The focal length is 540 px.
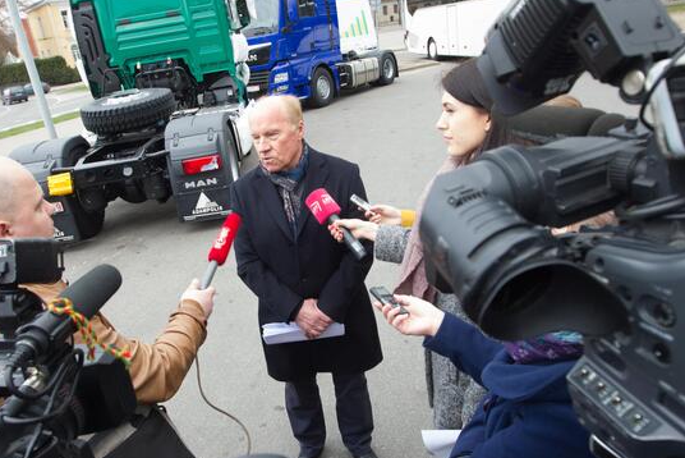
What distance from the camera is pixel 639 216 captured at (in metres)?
0.68

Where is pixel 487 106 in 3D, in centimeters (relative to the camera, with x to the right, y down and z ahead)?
(53, -45, 203)

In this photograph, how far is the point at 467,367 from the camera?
66.0 inches

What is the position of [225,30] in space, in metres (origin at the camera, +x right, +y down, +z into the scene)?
(-1.76, -2.96, 8.10)

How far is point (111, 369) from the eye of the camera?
131 centimetres

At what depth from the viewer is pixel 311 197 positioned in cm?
245

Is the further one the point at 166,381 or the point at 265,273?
the point at 265,273

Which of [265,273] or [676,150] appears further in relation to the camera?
[265,273]

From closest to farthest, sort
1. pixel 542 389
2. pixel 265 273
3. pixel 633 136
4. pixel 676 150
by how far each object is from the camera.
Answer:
pixel 676 150 → pixel 633 136 → pixel 542 389 → pixel 265 273

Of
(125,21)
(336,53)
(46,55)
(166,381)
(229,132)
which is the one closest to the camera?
(166,381)

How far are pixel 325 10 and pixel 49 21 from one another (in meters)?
59.4

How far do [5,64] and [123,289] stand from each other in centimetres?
5795

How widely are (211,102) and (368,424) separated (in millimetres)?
6573

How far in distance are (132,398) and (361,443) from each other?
5.57ft

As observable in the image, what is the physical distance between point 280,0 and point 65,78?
44481 millimetres

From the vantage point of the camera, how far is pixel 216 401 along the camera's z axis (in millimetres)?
3421

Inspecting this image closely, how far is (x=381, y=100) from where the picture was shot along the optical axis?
46.2 ft

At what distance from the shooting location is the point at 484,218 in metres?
0.72

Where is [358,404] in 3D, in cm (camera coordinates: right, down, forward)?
(8, 92, 278)

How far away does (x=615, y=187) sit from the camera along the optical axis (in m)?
0.76

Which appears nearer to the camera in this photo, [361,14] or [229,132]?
[229,132]

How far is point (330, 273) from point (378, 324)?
161 cm

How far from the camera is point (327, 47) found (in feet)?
46.4
